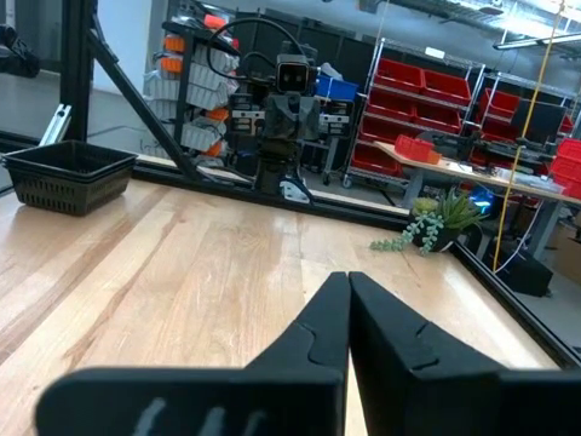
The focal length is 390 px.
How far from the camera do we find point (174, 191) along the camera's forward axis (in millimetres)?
705

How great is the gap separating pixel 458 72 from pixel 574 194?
8.099ft

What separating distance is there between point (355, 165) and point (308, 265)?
4293mm

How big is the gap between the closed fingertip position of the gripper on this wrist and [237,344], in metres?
0.275

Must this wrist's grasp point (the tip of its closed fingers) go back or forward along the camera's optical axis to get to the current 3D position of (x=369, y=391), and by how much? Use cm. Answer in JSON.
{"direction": "back", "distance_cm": 2.9}

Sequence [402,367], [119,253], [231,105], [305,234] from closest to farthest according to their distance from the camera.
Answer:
[402,367] → [119,253] → [231,105] → [305,234]

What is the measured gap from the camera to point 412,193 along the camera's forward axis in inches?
111.54

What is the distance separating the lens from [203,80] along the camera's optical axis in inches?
109.36

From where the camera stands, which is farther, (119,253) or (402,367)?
(119,253)

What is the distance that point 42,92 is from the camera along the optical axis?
387.2cm

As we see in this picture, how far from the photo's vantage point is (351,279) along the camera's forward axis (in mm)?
99

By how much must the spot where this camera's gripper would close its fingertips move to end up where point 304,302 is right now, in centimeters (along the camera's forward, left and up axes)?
(34.3, -0.1, -7.8)

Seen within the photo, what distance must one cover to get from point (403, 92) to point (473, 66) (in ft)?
2.968

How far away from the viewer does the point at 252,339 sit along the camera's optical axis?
369mm

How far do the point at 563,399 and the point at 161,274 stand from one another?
44.7 centimetres

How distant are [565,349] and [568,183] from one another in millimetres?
2623

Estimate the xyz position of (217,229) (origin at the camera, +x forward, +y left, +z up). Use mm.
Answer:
(592, 109, -17)

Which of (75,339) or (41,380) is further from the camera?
(75,339)

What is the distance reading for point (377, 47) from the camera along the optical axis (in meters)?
4.252

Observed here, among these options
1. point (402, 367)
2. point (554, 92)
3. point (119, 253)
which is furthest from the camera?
point (554, 92)

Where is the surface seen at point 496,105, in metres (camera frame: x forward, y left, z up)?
(4.304, -2.341, 1.270)

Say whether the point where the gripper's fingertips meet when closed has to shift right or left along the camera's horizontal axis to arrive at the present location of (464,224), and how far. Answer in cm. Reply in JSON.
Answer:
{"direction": "right", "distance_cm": 28.3}

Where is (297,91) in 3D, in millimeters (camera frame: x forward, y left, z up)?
(587, -11, 190)

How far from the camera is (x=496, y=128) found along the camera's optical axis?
4.339 m

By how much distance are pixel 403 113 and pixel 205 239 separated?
424.9 cm

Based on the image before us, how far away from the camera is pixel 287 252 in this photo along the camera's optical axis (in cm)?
57.0
